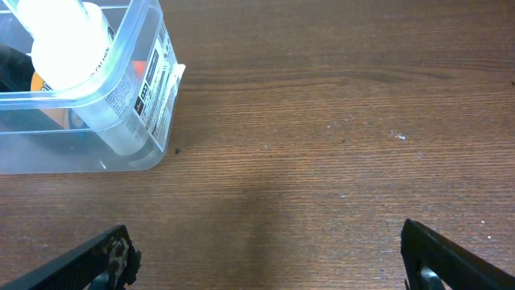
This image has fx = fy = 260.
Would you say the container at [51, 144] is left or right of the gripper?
Going by the photo, left.

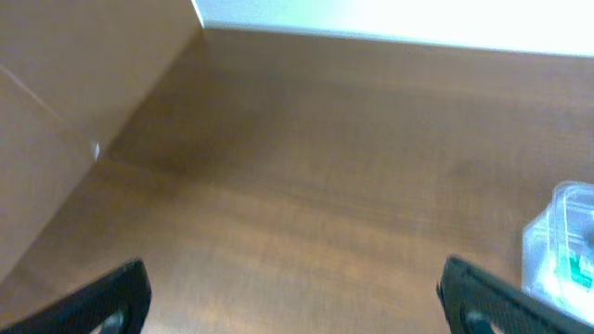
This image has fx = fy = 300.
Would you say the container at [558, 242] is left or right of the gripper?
Going by the photo, right.

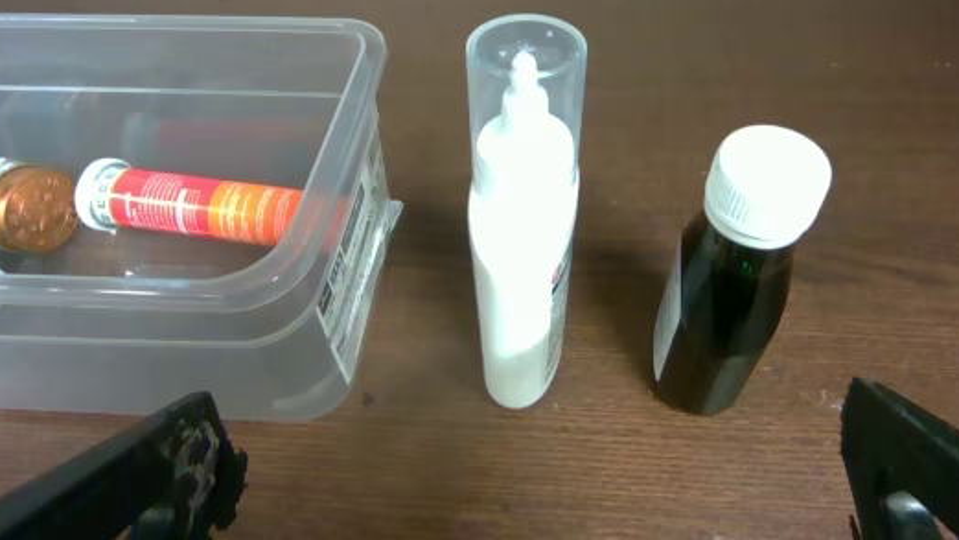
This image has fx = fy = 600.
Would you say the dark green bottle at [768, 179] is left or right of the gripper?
Going by the photo, right.

